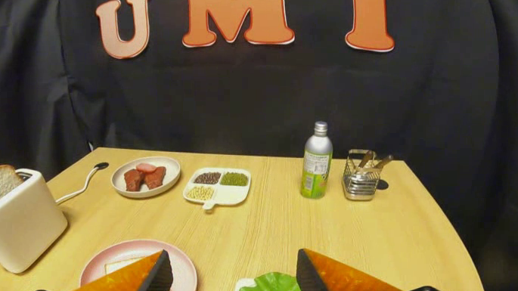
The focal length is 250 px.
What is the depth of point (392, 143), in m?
0.73
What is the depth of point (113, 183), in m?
0.64
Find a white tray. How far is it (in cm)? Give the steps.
Pixel: (227, 193)
Edges: (184, 188), (249, 188)
Size in the image = 249 - 184 = 65 px
Physical size ≈ 16.7 cm
Depth = focal length · physical size / size in the image = 250 · 16.7 / 65 = 64.2 cm
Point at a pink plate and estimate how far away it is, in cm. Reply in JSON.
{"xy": [134, 248], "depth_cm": 40.4}
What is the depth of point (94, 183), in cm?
67.3
